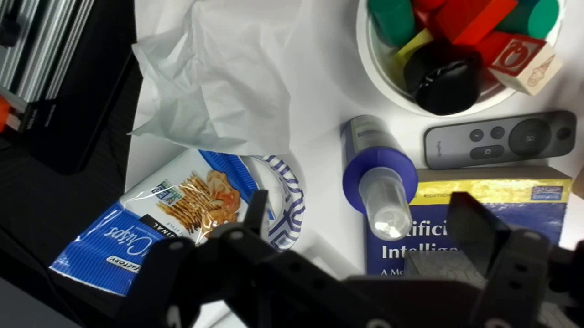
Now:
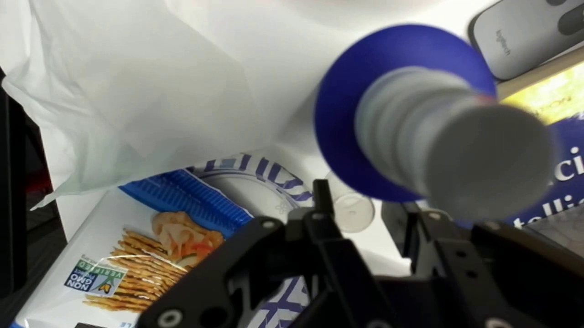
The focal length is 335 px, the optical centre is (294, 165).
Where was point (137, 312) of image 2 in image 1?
[177, 220]
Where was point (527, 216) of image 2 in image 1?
[410, 246]
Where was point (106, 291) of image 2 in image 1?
[169, 202]
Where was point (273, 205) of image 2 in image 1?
[272, 186]
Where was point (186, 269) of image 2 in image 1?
[215, 206]
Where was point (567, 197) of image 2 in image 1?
[433, 244]
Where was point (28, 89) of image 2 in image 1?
[158, 65]
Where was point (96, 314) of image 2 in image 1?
[158, 212]
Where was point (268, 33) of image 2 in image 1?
[312, 87]
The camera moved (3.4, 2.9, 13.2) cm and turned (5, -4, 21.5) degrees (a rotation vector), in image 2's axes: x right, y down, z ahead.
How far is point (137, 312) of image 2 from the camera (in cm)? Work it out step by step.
Same point in image 1: (177, 220)
Lens distortion: small
Without the rotation = (177, 220) rotated by (-5, 4, -21.5) degrees = (233, 284)
Shift in x = 233 - 137 = 96 px
Pixels from centre = 233 - 294 = -61 px
Depth = (focal length * move right - pixels from centre * move ahead) / shift = (335 * 3.4 - (-61) * 13.2) / 96 = (1139 - (-805.2)) / 96 = 1944.2 / 96 = 20.3 cm
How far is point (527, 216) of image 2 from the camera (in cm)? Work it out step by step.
Same point in image 1: (410, 246)
Lens distortion: small
Without the rotation = (410, 246) rotated by (-5, 4, -21.5) degrees = (468, 224)
Shift in x = 468 - 527 = -59 px
Pixels from centre = 468 - 294 = 174 px
Depth = (focal length * move right - pixels from centre * move ahead) / shift = (335 * 3.4 - 174 * 13.2) / (-59) = (1139 - 2296.8) / (-59) = -1157.8 / (-59) = 19.6 cm
